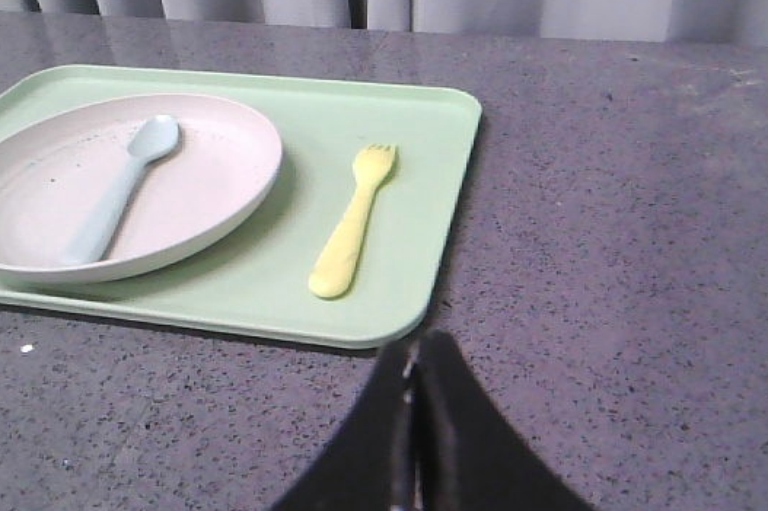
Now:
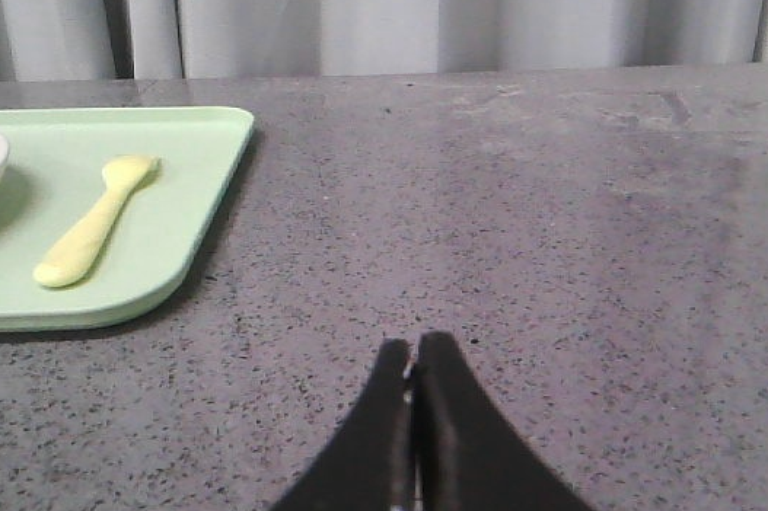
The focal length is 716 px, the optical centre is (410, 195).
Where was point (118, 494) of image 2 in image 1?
out of view
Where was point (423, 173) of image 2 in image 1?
[643, 195]
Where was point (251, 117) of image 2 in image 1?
[479, 105]
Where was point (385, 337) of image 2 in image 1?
[600, 405]
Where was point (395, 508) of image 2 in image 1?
on the gripper
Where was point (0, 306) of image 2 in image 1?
[285, 310]
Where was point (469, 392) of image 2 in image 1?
on the gripper
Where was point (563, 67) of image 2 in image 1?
out of view
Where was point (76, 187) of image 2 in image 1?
[330, 174]
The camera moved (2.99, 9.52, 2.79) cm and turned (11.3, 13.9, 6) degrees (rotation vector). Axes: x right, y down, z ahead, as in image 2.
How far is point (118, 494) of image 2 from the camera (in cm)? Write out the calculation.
Match in image 1: out of view, so can't triangulate
Depth by eye ≈ 21.3 cm
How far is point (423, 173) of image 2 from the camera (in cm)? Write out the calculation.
Match in image 1: (643, 195)
Lens distortion: small
Corrected for the turn = (643, 195) rotated by (-11.3, -13.9, -6) degrees = (470, 320)
Disparity in y = 320 - 173 = 147 px
Pixels from centre = 320 - 195 = 125 px
Depth = (focal length * move down - pixels from centre * move ahead) / disparity = (716 * 9.52 - 125 * 2.79) / 147 = (6816.32 - 348.75) / 147 = 6467.57 / 147 = 44.0 cm
